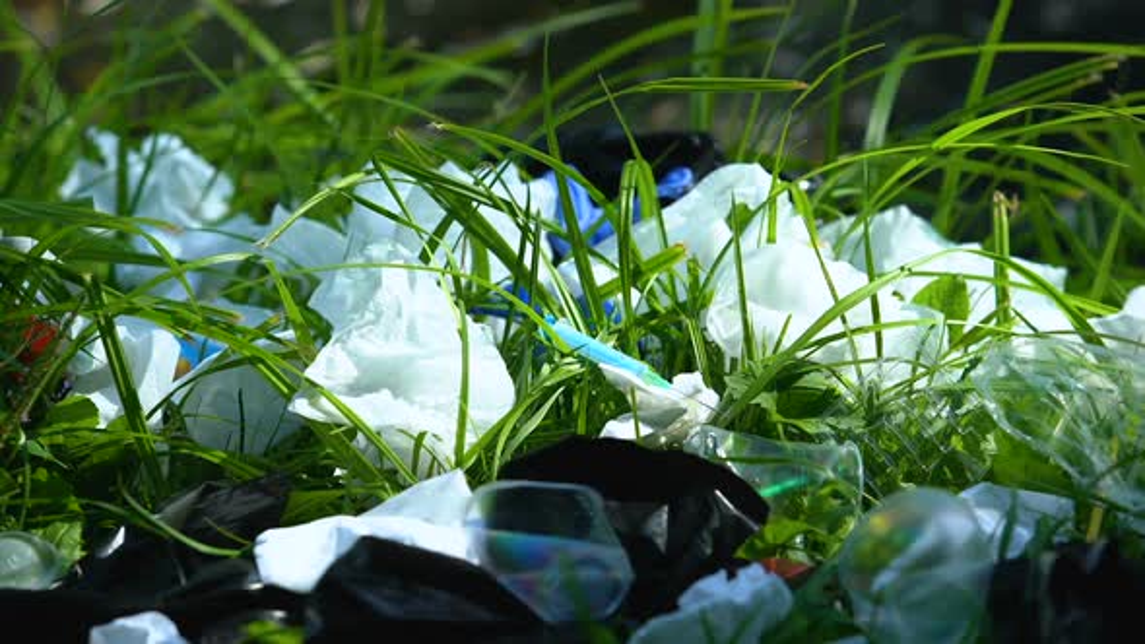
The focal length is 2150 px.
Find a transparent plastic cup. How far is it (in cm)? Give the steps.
Location: (790, 474)
Edges: (689, 435), (860, 501)
Apparent size = √((860 - 689)² + (501 - 435)²) = 183 px
True size ≈ 10.0 cm
Distance = focal length · true size / apparent size = 2150 · 10.0 / 183 = 117.5 cm
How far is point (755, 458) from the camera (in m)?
1.175
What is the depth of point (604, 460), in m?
1.171
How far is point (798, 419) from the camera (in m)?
1.254
